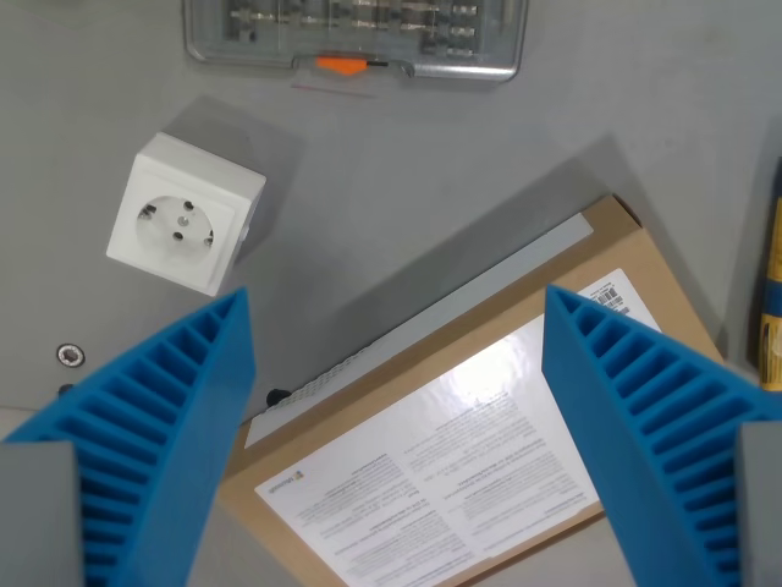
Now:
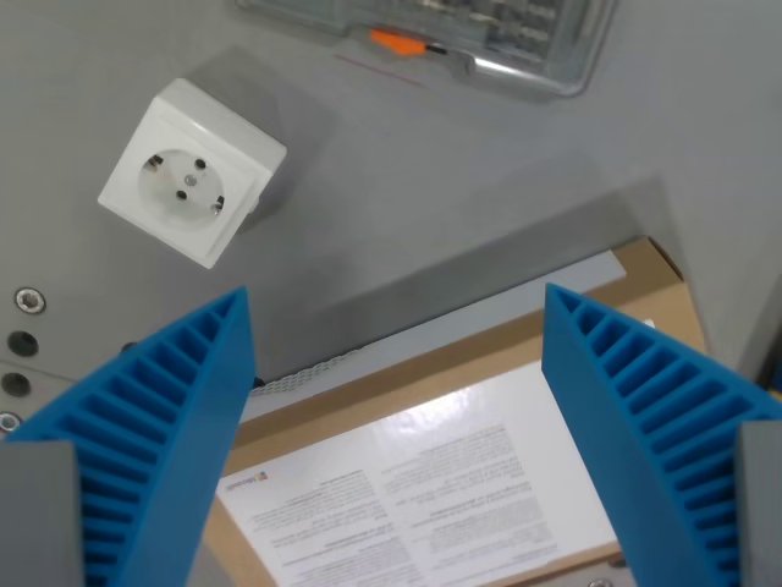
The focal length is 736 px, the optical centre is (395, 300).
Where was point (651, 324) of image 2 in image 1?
[621, 273]
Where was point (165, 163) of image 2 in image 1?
[158, 210]
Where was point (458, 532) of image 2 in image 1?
[488, 497]
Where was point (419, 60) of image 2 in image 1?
[367, 76]
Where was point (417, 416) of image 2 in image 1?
[425, 396]
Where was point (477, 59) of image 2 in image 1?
[415, 64]
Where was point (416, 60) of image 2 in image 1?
[364, 76]
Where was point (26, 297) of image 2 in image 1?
[66, 353]
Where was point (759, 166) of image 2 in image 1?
[701, 108]
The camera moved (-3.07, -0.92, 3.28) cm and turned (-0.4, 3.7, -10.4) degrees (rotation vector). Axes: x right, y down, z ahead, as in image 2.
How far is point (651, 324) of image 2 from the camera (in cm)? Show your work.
Same point in image 1: (621, 273)
Lens distortion: small
Corrected for the turn = (621, 273) rotated by (0.4, -3.7, 10.4) degrees = (572, 305)
Disparity in x = 572 - 651 = -79 px
Pixels from centre = 572 - 395 = 177 px
Depth = (focal length * move right - pixels from centre * move ahead) / disparity = (736 * (-3.07) - 177 * 3.28) / (-79) = (-2259.52 - 580.56) / (-79) = -2840.08 / (-79) = 36.0 cm
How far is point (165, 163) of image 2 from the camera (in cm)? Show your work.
Same point in image 1: (158, 210)
Lens distortion: small
Corrected for the turn = (158, 210) rotated by (0.4, -3.7, 10.4) degrees = (126, 156)
Disparity in x = 126 - 165 = -39 px
Pixels from centre = 126 - 395 = -269 px
Depth = (focal length * move right - pixels from centre * move ahead) / disparity = (736 * (-3.07) - (-269) * 3.28) / (-39) = (-2259.52 - (-882.32)) / (-39) = -1377.2 / (-39) = 35.3 cm
